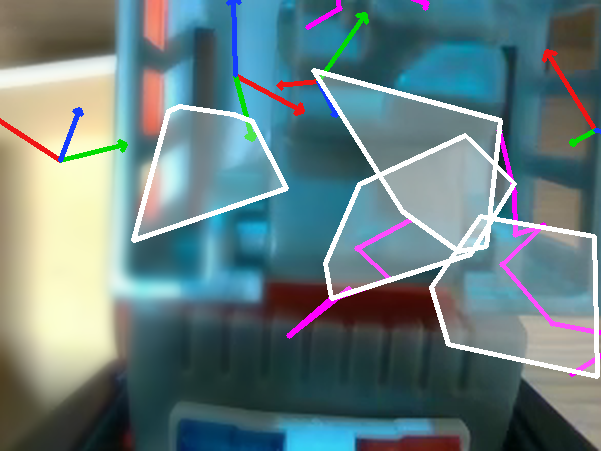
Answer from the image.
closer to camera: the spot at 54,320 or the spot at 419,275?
spot at 419,275
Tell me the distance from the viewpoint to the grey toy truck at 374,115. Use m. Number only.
0.066
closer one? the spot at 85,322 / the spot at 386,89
spot at 386,89
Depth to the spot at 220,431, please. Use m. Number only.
0.075
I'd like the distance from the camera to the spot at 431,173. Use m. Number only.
0.069
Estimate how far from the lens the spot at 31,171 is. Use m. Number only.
0.358
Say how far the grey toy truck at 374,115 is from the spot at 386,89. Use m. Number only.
0.003
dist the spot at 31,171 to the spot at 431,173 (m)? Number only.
0.330
